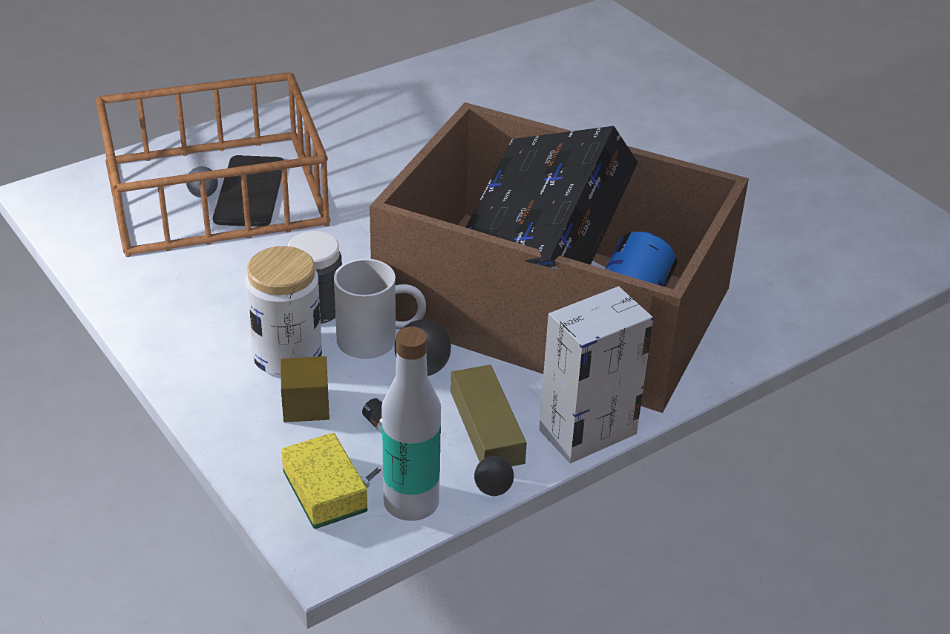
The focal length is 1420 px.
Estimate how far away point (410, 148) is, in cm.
206.3
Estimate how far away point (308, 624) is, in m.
1.43
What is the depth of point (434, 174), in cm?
178.3
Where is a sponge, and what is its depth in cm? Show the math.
Location: (324, 480)
Endpoints: (296, 494), (352, 465)
Apparent size = √((352 - 296)² + (494 - 465)²) = 63 px
True size ≈ 6.7 cm
Depth = focal length · true size / apparent size = 1420 · 6.7 / 63 = 151.0 cm
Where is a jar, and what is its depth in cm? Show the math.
Location: (283, 306)
Endpoints: (278, 246), (288, 357)
Apparent size = √((288 - 278)² + (357 - 246)²) = 111 px
True size ≈ 12.9 cm
Depth = focal length · true size / apparent size = 1420 · 12.9 / 111 = 165.0 cm
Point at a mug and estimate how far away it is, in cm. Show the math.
Location: (372, 312)
Endpoints: (378, 261), (382, 354)
Apparent size = √((382 - 378)² + (354 - 261)²) = 93 px
True size ≈ 11.2 cm
Depth = focal length · true size / apparent size = 1420 · 11.2 / 93 = 171.0 cm
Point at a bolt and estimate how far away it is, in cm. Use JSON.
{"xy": [370, 476], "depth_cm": 154.3}
